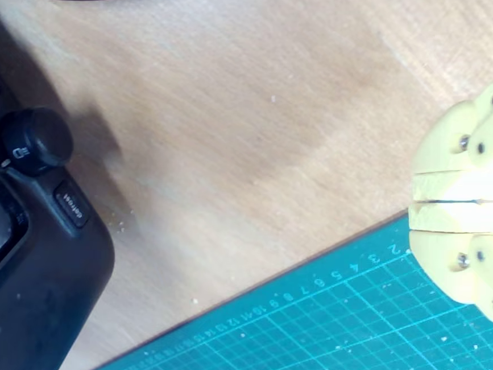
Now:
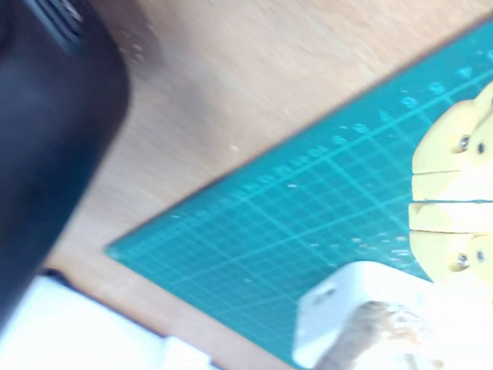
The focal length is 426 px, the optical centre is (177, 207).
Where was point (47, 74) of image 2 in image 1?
[55, 259]
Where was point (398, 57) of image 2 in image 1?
[308, 250]
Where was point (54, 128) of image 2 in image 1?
[55, 296]
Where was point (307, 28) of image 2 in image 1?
[243, 226]
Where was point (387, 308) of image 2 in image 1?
out of view
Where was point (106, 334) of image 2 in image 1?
out of view
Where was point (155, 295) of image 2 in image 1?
out of view
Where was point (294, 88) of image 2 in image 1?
[237, 263]
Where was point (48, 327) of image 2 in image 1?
out of view
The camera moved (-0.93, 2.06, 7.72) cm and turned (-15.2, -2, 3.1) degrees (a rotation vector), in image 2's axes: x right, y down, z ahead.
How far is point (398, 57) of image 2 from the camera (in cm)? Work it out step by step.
In image 1: (308, 250)
Lens distortion: small
With the camera's turn undone = (308, 250) rotated by (15.2, 2, -3.1) degrees = (325, 128)
Parallax in x = 325 - 398 = -73 px
Pixels from centre = 325 - 177 = 148 px
Depth = (focal length * move right - pixels from centre * move ahead) / parallax = (426 * (-0.93) - 148 * 7.72) / (-73) = (-396.18 - 1142.56) / (-73) = -1538.74 / (-73) = 21.1 cm
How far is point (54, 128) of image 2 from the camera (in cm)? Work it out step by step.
In image 1: (55, 296)
Lens distortion: small
With the camera's turn undone = (55, 296) rotated by (15.2, 2, -3.1) degrees = (75, 187)
Parallax in y = 187 - 128 = 59 px
Pixels from centre = 187 - 207 = -20 px
Depth = (focal length * move down - pixels from centre * move ahead) / parallax = (426 * 2.06 - (-20) * 7.72) / 59 = (877.56 - (-154.4)) / 59 = 1031.96 / 59 = 17.5 cm
